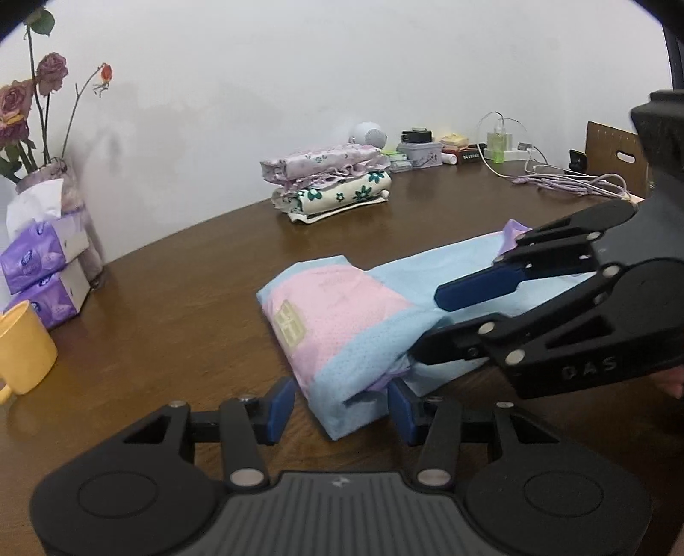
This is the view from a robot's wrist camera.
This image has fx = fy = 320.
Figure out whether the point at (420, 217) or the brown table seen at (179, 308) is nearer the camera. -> The brown table seen at (179, 308).
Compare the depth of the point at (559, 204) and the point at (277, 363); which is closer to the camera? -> The point at (277, 363).
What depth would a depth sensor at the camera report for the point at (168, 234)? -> 588 millimeters.
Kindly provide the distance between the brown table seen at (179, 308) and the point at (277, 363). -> 162 millimeters.
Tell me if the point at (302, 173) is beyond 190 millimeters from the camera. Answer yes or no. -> Yes.
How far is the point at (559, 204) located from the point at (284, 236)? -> 484 millimeters.
